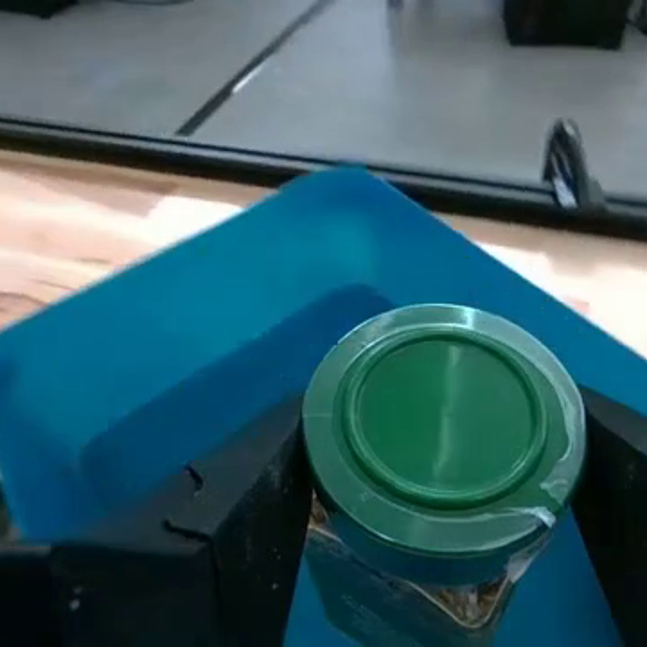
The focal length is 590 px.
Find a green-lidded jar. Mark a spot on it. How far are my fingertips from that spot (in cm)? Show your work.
Where the fingertips would meet: pixel (449, 422), depth ≈ 10.9 cm
Green-lidded jar: pixel (444, 432), depth ≈ 8.9 cm
Forward = object depth − fingertip depth = 8.9 − 10.9 = -2.0 cm
Right of the fingertips ≈ -0.3 cm
Down from the fingertips ≈ -0.2 cm
Distance = √(forward² + right² + down²) = √((-2.0)² + (-0.3)² + (-0.2)²) = 2.0 cm
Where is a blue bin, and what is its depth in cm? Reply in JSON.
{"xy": [121, 380], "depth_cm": 26.7}
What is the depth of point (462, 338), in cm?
9.9
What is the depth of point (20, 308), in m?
0.33
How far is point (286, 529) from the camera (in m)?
0.08
